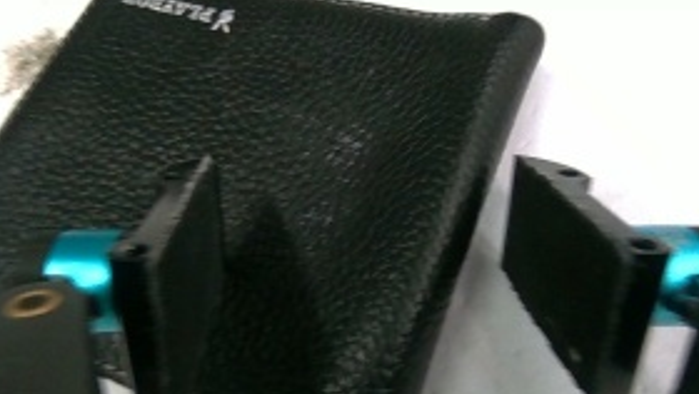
Prompt: Distance of the point at (313, 213) from the lens?
Response: approximately 98 mm

Prompt: How far away does the point at (675, 46) sit from the point where this was shot?
Response: approximately 117 mm

Prompt: From the camera, how far is the point at (76, 263)?
Response: approximately 71 mm

Prompt: Estimate the distance from the camera to the point at (373, 128).
Response: approximately 104 mm

Prompt: please estimate depth for the point at (562, 110)
Response: approximately 115 mm

Prompt: In this picture, how far from the camera is the point at (245, 53)?
Response: approximately 119 mm

Prompt: What's the distance from my viewpoint to the point at (218, 312)?
Response: approximately 86 mm

Prompt: Measure how far the point at (76, 263) and the point at (313, 213) are from each other.
Response: approximately 41 mm

